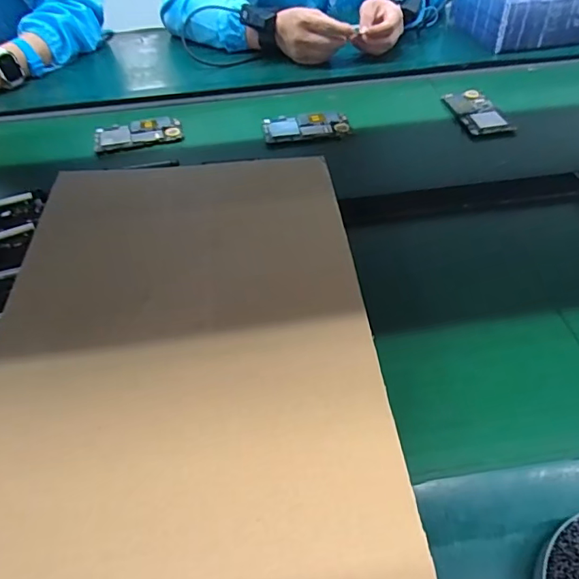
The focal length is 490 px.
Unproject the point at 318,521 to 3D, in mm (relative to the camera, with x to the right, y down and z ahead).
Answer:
(17, 136, 286)

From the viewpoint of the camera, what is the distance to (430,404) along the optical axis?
15.44 inches

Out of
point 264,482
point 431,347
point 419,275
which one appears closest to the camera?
point 264,482

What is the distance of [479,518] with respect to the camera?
33.3cm

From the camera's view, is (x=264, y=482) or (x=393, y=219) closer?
(x=264, y=482)

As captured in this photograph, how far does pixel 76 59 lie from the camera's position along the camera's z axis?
87.9cm

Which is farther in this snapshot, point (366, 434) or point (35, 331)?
point (35, 331)

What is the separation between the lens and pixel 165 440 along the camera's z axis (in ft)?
1.074

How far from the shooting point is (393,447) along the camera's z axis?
12.41 inches

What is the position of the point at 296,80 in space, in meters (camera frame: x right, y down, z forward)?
(0.013, -0.365, 0.855)

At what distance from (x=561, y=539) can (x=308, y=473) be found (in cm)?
16.3

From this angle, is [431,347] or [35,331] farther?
[431,347]

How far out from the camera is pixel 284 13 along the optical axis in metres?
0.814

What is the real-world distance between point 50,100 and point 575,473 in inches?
36.16

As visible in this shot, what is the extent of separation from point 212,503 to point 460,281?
14.07 inches

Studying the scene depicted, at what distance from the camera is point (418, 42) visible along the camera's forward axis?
3.058ft

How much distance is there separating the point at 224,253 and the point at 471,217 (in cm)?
29.9

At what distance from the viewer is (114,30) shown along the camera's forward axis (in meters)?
0.966

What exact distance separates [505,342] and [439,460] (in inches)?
5.33

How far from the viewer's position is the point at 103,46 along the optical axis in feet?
3.034

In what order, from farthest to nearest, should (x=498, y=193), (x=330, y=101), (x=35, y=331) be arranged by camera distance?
(x=330, y=101) > (x=498, y=193) > (x=35, y=331)

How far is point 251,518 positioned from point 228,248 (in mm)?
233

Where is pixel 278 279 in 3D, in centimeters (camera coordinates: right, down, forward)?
(-1.0, -0.9, 42.1)
